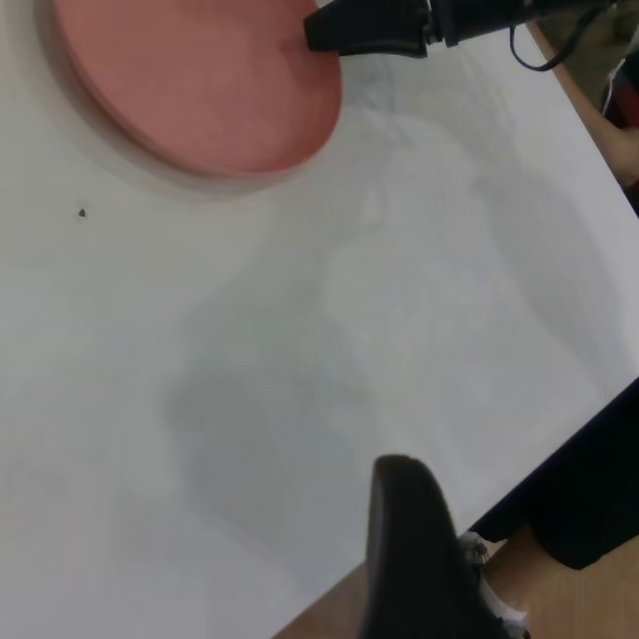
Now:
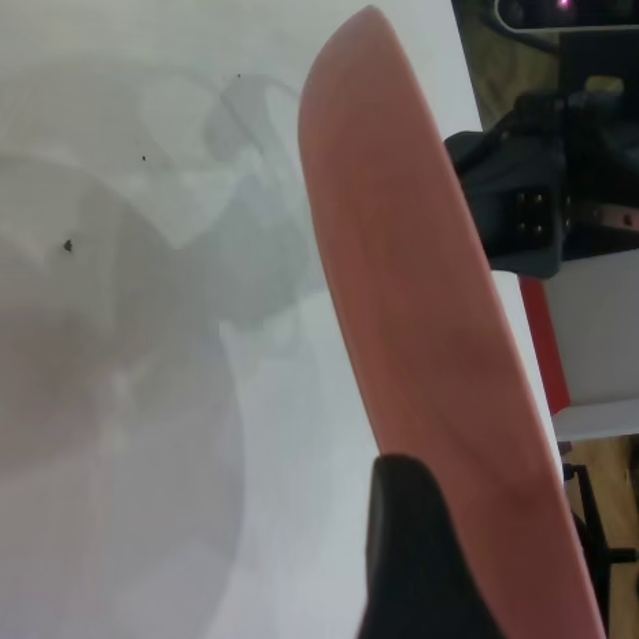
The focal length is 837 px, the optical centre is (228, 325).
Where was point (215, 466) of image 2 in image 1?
[251, 359]
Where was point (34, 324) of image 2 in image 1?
[72, 281]
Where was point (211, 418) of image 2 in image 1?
[240, 324]
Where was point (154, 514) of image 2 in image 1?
[200, 399]
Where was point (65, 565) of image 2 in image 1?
[130, 440]
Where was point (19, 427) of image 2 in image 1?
[75, 352]
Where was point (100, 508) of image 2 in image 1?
[152, 399]
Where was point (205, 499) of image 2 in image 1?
[245, 384]
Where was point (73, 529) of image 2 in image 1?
[132, 415]
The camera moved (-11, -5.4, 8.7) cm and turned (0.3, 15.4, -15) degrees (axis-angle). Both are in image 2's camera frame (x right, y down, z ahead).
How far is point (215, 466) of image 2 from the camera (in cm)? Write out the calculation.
Match in image 1: (251, 359)
Lens distortion: small
With the camera's turn undone = (251, 359) rotated by (-0.3, -15.4, 15) degrees = (14, 339)
Parallax in x = 14 - 215 = -201 px
Pixels from centre = 14 - 228 = -214 px
Depth = (focal length * move right - pixels from centre * move ahead) / parallax = (837 * (-11) - (-214) * 8.7) / (-201) = (-9207 - (-1861.8)) / (-201) = -7345.2 / (-201) = 36.5 cm
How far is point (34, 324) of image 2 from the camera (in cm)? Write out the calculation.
Match in image 1: (72, 281)
Lens distortion: small
With the camera's turn undone = (72, 281) rotated by (-0.3, -15.4, 15) degrees = (-158, 208)
Parallax in x = -158 - 34 = -192 px
Pixels from centre = -158 - 228 = -386 px
Depth = (focal length * move right - pixels from centre * move ahead) / parallax = (837 * (-11) - (-386) * 8.7) / (-192) = (-9207 - (-3358.2)) / (-192) = -5848.8 / (-192) = 30.5 cm
